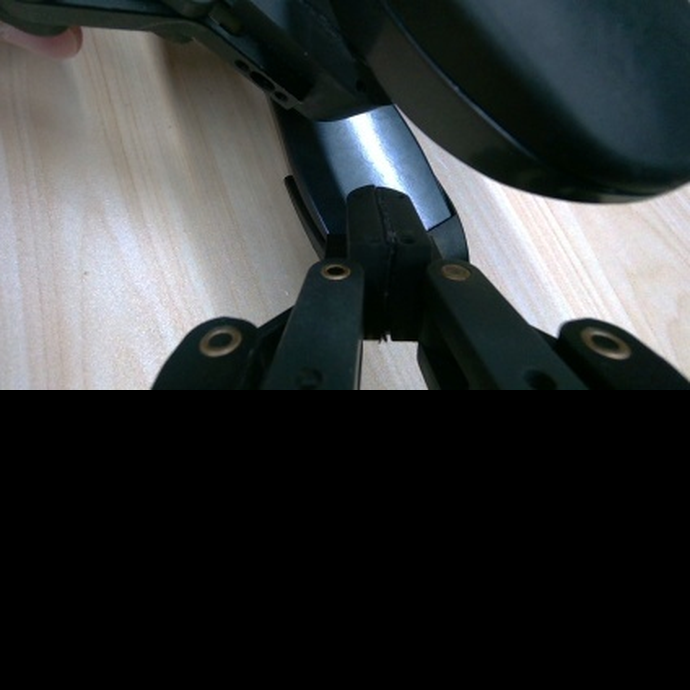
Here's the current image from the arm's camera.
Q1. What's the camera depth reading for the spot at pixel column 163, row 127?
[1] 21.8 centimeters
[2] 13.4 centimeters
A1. 2

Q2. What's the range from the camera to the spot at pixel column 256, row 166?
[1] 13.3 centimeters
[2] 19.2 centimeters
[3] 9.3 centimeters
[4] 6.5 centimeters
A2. 1

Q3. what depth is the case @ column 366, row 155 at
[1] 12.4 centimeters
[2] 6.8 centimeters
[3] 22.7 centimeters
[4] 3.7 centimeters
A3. 1

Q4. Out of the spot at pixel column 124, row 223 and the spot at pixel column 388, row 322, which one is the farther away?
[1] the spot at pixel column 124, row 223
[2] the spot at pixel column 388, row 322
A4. 1

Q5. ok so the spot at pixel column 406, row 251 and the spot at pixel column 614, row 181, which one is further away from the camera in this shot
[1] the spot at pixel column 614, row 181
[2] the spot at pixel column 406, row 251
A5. 2

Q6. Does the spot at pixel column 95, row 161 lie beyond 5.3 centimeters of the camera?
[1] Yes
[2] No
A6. 1

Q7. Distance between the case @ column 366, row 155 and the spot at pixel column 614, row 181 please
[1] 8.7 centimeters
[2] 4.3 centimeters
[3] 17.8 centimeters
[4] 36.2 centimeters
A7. 1

